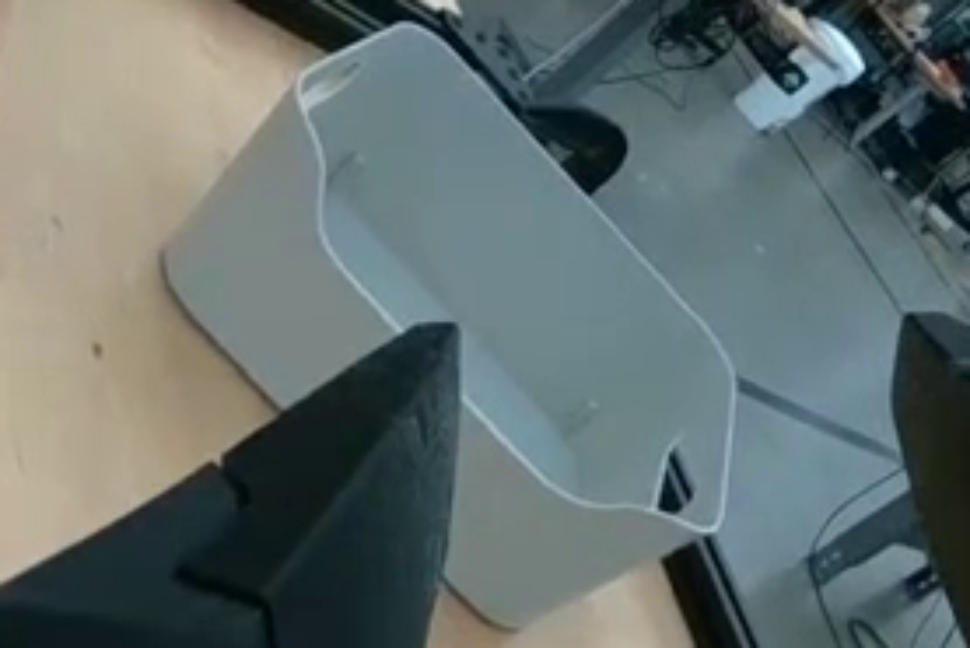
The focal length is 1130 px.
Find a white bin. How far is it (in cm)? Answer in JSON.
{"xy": [393, 215], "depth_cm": 47.2}
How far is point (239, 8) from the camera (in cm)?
52.6
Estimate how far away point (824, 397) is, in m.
3.55
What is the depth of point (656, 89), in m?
4.29
